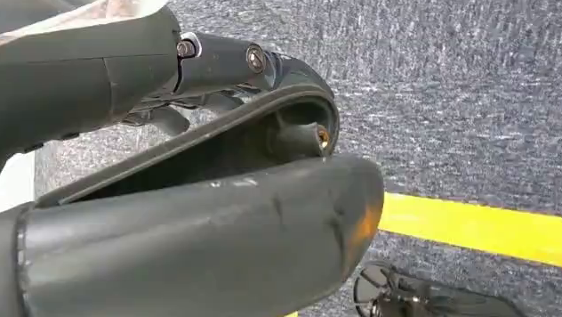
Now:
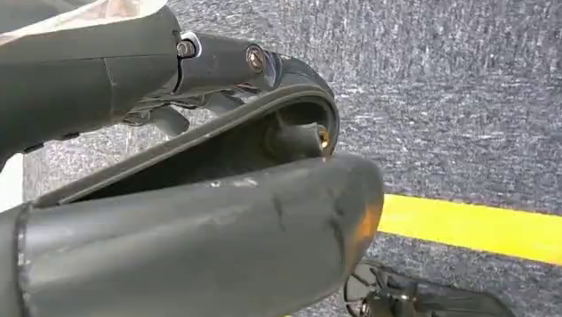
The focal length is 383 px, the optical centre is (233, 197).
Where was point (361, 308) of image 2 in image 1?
[371, 310]
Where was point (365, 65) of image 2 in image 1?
[379, 63]
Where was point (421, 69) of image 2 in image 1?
[436, 67]
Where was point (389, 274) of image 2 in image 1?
[401, 276]
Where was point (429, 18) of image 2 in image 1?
[446, 15]
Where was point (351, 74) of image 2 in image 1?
[365, 72]
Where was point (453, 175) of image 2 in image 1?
[469, 176]
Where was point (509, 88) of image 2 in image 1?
[528, 87]
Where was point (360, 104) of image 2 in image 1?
[373, 103]
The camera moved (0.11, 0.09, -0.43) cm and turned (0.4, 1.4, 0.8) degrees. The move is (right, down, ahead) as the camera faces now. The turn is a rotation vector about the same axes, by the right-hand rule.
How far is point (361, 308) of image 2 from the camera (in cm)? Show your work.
In image 1: (371, 310)
Lens distortion: small
Without the rotation = (371, 310) rotated by (-0.4, -1.4, -0.8) degrees = (362, 310)
Parallax in y = 310 − 308 = 2 px, too small to triangulate
Depth by eye ≈ 58.4 cm
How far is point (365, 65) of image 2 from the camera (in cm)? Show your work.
In image 1: (379, 63)
Lens distortion: small
Without the rotation = (379, 63) rotated by (-0.4, -1.4, -0.8) degrees = (366, 65)
Parallax in x = 366 − 365 = 1 px, too small to triangulate
Depth by eye ≈ 58.4 cm
